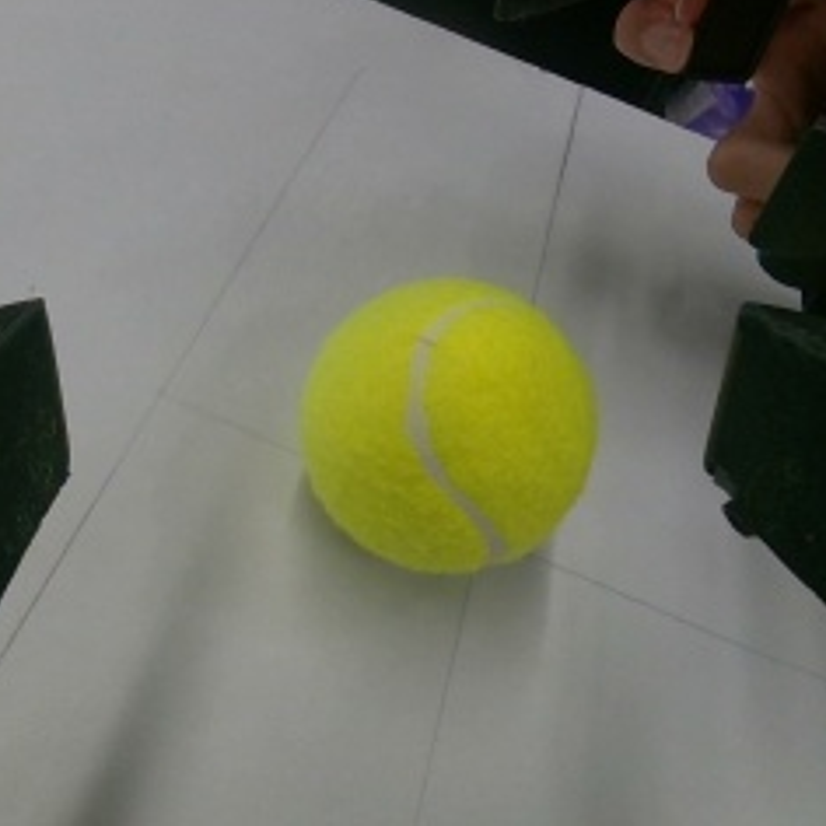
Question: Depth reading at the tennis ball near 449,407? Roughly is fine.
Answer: 144 mm

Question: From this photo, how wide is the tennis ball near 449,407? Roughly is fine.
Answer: 61 mm

